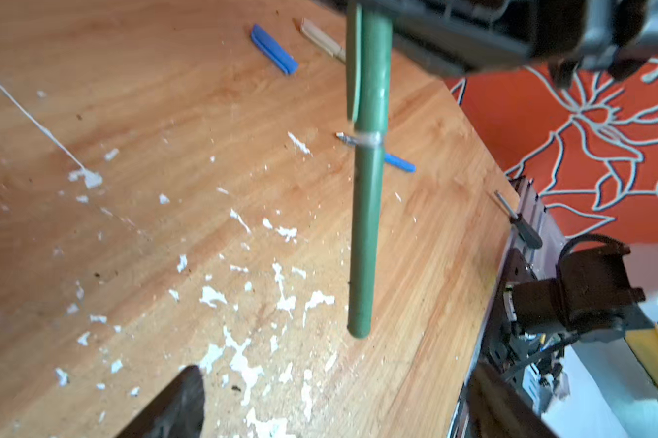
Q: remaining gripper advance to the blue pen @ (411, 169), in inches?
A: 13.0in
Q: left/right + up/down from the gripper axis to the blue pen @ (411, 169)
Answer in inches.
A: 4.0in to the right, 3.1in down
